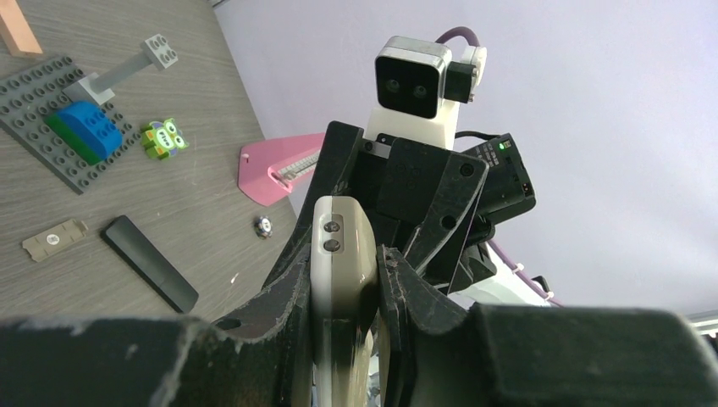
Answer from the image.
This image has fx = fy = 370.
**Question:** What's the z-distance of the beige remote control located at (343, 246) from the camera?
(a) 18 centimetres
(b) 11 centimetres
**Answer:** (b) 11 centimetres

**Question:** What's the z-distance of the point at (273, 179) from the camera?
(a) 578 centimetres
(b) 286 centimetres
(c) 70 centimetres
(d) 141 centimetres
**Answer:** (c) 70 centimetres

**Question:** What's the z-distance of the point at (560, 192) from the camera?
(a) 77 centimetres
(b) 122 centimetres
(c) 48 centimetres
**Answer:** (a) 77 centimetres

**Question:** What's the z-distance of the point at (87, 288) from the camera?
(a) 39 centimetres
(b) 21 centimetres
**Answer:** (a) 39 centimetres

